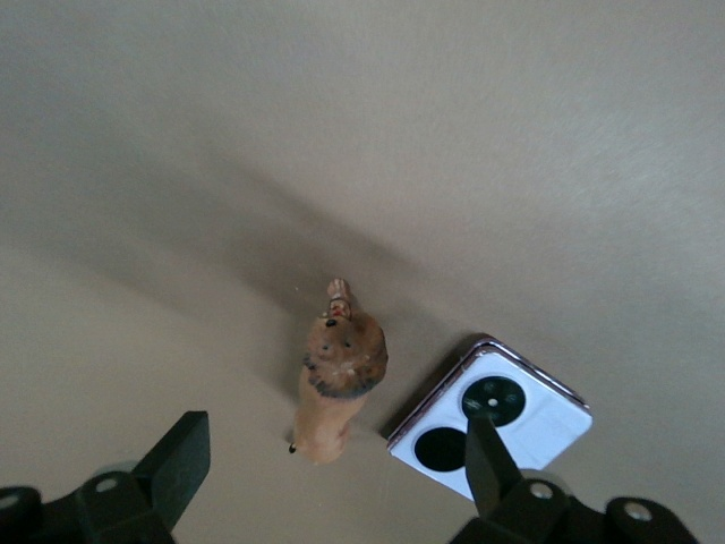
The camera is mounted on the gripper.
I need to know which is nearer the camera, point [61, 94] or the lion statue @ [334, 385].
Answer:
the lion statue @ [334, 385]
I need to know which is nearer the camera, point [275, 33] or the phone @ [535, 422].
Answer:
point [275, 33]
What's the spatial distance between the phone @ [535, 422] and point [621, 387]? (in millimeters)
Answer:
around 49 millimeters
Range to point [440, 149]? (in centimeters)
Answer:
around 19.1 centimeters
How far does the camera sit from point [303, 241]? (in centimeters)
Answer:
around 21.1 centimeters
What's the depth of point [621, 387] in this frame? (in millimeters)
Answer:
around 226 millimeters
